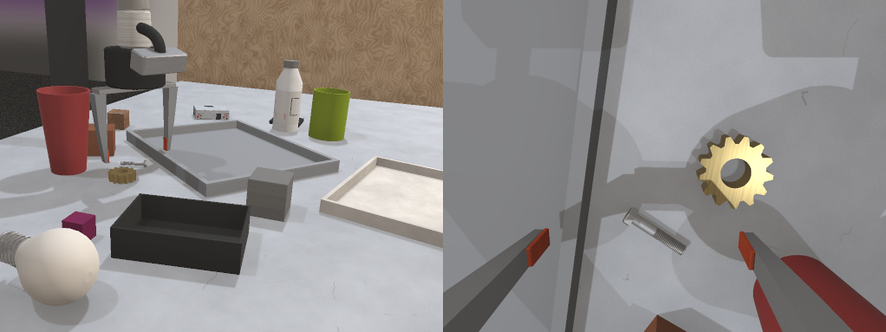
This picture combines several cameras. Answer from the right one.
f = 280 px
the bolt forward offset from the jaw tips along the approach axis ... 0.3 in
